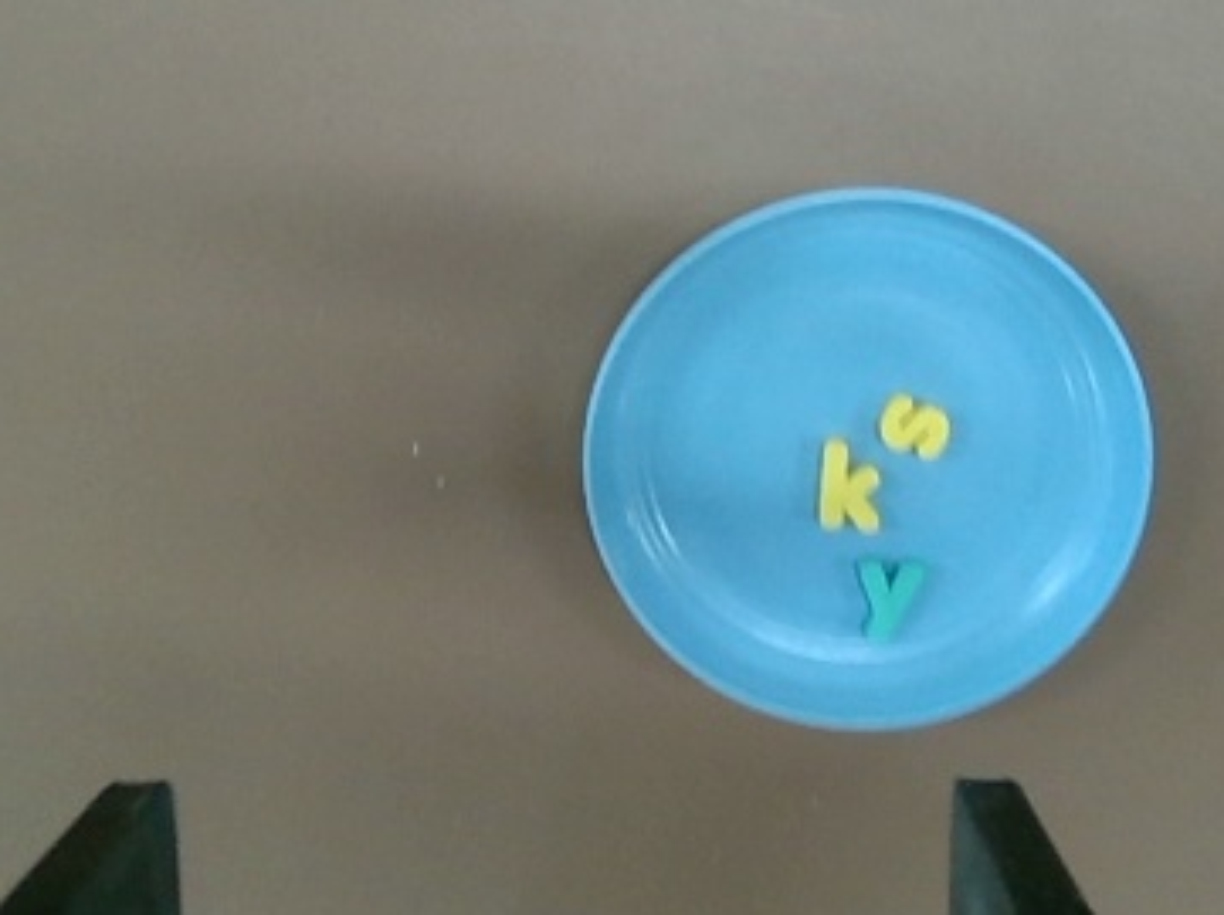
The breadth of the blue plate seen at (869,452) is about 20cm.
